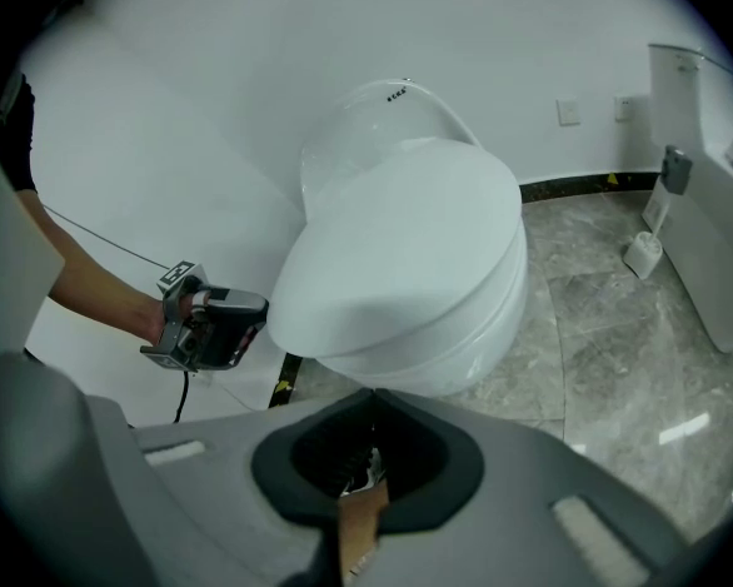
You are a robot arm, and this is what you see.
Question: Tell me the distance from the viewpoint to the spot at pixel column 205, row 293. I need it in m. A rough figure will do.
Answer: About 0.21 m

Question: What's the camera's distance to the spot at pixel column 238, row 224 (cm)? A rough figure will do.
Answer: About 74 cm

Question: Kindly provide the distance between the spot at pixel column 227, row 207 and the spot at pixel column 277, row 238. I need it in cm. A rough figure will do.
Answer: About 28 cm

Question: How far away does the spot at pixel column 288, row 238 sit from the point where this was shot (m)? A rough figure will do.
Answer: About 0.95 m

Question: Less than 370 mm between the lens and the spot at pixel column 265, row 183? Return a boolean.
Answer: False

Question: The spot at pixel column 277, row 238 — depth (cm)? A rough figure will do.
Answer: About 90 cm

